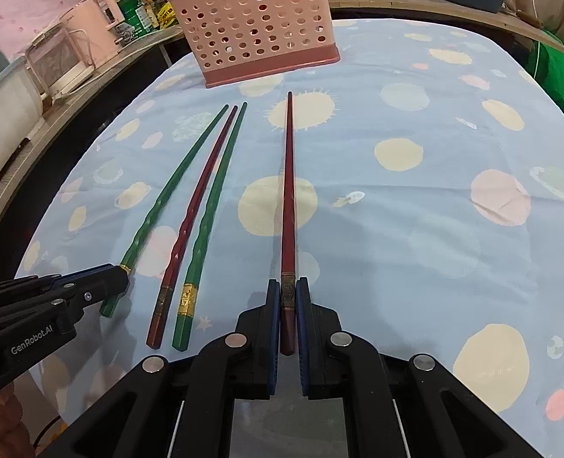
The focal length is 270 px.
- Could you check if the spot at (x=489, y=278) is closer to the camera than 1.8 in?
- Nope
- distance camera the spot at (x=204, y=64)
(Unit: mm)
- Around 298 mm.
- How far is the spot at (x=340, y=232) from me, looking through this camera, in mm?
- 152 mm, roughly.
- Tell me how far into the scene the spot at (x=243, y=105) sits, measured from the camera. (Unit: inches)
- Approximately 10 in.
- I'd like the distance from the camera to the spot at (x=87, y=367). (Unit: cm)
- Depth: 14 cm.
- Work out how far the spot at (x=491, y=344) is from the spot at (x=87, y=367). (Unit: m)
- Close to 0.25 m.
